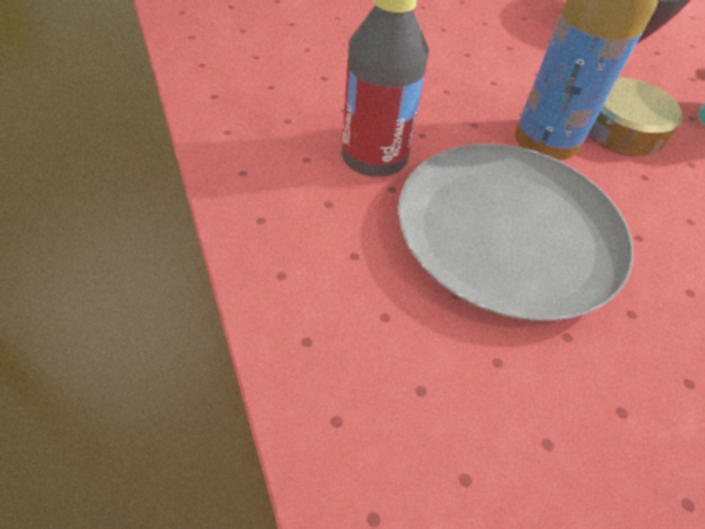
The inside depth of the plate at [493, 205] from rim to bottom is 1.4 cm.
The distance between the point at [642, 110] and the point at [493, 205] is 18.6 cm.
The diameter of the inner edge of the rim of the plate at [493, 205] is 18.0 cm.
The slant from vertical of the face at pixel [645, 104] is 90°.
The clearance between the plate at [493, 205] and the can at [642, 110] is 7.4 cm.
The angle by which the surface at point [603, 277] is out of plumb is 66°.
